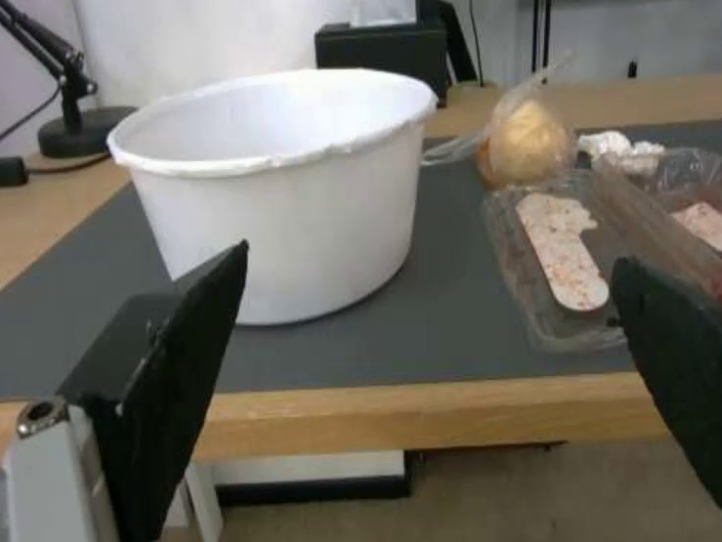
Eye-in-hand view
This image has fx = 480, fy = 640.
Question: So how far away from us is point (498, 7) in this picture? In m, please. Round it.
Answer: 3.07 m.

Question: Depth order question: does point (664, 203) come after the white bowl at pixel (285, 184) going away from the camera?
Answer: Yes.

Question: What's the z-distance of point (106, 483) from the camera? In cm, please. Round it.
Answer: 8 cm.

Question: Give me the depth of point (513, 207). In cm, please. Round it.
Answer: 40 cm.

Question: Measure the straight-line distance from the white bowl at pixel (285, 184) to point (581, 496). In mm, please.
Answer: 1163 mm.

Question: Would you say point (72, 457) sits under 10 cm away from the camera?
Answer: Yes.

